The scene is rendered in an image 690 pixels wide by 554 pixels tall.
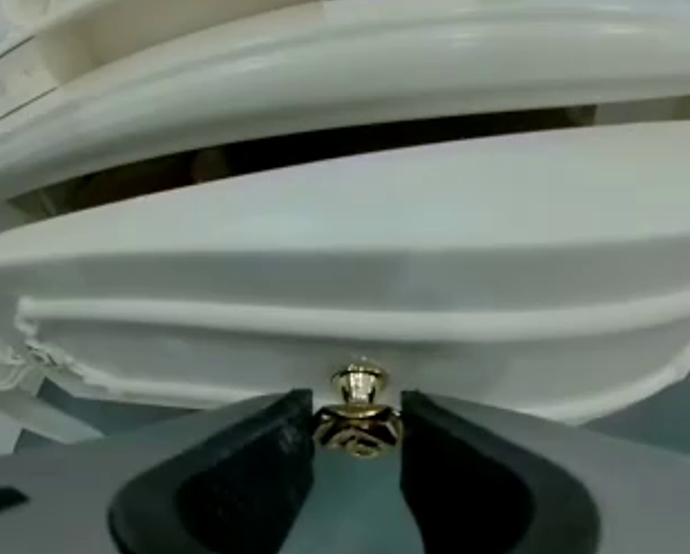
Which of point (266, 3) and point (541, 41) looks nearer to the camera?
point (541, 41)

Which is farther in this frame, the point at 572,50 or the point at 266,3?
the point at 266,3

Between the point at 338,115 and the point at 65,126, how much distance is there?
0.112 metres

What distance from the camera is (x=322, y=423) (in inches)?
4.14

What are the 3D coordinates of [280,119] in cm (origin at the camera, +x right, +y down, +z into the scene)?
(-2.1, -5.0, 9.9)

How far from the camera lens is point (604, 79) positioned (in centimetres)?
7.8

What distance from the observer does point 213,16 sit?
36.0cm

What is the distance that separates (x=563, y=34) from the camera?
74 mm

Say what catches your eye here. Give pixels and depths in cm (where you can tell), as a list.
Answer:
- tabletop (371, 45): 8.4 cm
- white drawer (371, 235)
- gold knob (358, 389)

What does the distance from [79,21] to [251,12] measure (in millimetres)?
233

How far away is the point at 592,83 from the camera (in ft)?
0.264

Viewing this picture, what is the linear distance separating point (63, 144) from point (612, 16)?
0.212 metres

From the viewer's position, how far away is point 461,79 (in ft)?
0.278

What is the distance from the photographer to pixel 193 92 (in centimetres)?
9.4

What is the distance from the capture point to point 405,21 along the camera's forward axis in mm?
82

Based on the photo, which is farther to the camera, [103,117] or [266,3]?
[266,3]

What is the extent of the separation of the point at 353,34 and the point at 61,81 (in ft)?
1.705

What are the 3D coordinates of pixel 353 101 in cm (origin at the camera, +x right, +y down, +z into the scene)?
(0.3, -5.3, 9.2)
